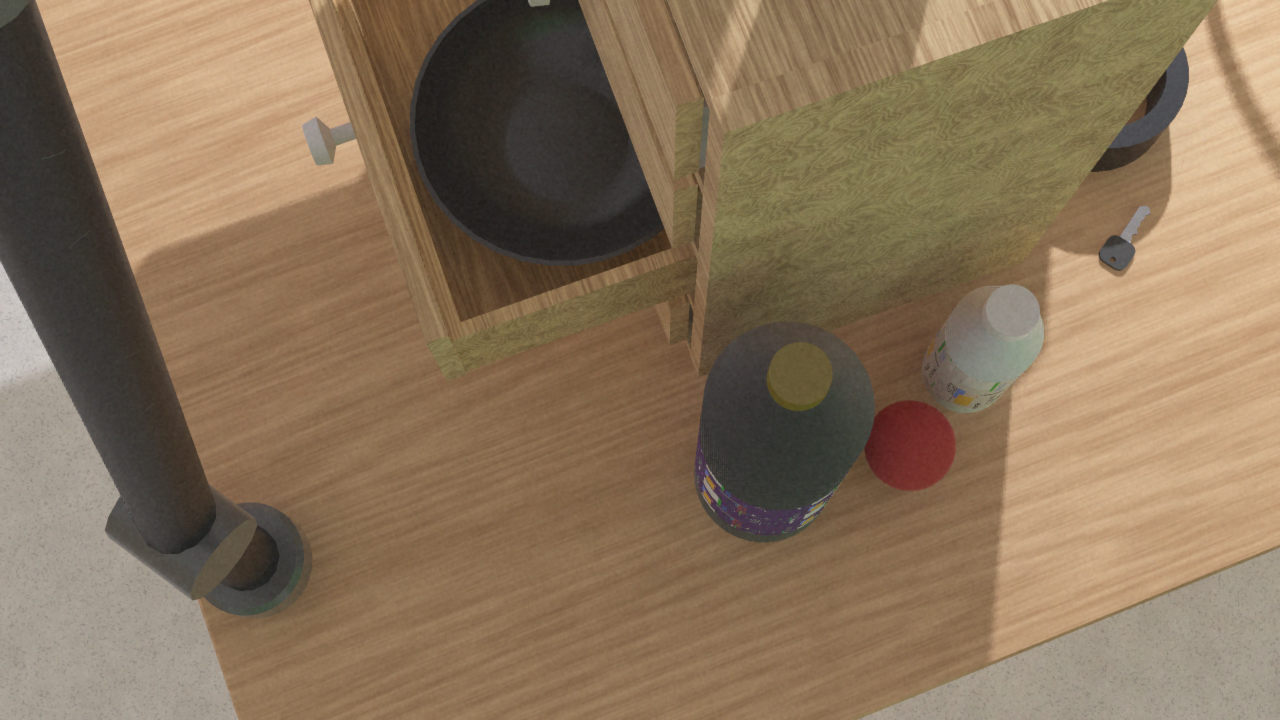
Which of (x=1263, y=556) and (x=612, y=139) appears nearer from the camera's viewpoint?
(x=612, y=139)

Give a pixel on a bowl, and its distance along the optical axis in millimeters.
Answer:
(529, 137), 1049 millimeters

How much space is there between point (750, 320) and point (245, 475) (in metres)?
0.35

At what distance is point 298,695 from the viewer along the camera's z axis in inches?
43.90

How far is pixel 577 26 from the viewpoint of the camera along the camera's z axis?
1.05 m

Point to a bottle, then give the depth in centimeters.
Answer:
[780, 429], 86.9 centimeters

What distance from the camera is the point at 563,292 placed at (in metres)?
0.95

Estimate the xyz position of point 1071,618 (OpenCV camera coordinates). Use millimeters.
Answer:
(270, 162, 1120)

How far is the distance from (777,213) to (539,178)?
0.792 ft

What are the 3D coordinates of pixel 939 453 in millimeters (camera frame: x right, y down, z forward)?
(183, 57, 1092)

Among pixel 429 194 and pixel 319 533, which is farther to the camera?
pixel 319 533

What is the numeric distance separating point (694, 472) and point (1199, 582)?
862 mm

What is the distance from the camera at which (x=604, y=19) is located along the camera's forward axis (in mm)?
862

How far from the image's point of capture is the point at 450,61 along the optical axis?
1.03 metres

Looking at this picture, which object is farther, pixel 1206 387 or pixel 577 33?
pixel 1206 387

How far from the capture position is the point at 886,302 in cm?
113.7

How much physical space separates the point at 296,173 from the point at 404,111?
15.9 cm

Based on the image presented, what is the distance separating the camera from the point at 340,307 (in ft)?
3.83

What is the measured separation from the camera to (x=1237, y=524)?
1132 mm
